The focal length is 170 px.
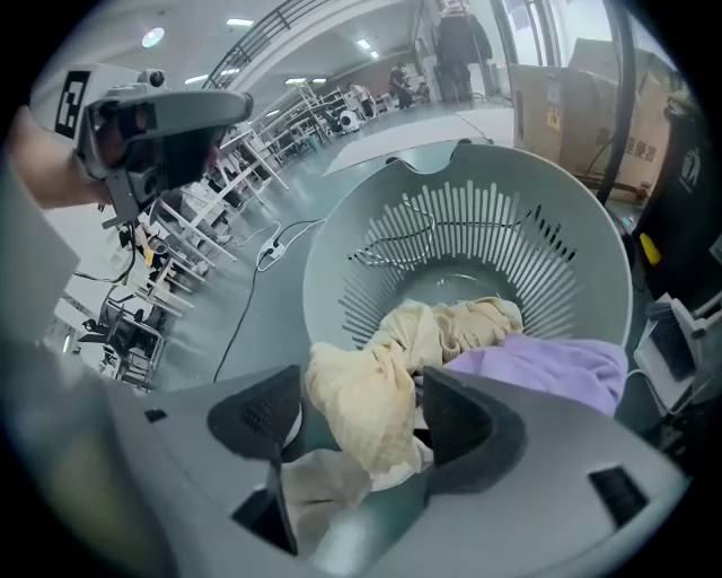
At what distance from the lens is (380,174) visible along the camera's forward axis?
25.5 cm

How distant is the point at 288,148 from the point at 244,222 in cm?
387.3

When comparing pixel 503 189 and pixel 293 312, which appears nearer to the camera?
pixel 503 189

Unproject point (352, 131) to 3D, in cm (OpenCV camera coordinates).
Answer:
(-12.1, -273.2, 239.4)

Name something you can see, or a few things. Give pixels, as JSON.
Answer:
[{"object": "purple cloth", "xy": [543, 367]}, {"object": "white cable", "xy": [264, 266]}, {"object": "round grey-green laundry basket", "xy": [371, 254]}, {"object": "bunched cream cloth", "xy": [388, 362]}]

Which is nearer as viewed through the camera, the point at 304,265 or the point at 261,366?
the point at 261,366

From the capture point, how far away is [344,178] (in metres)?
1.08

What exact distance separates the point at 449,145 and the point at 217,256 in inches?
92.60

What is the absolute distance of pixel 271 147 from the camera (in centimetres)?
360.0

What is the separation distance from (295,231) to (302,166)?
6.223ft

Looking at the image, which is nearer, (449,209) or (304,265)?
(449,209)

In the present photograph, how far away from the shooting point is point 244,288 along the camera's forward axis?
84.5cm

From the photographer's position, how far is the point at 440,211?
0.980 feet

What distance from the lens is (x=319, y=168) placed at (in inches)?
61.56

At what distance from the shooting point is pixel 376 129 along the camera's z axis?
1876 mm

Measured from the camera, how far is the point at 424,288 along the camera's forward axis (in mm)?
413

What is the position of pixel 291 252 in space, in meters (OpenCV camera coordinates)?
(-0.339, -0.168, 0.808)

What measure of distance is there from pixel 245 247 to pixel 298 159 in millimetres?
2759
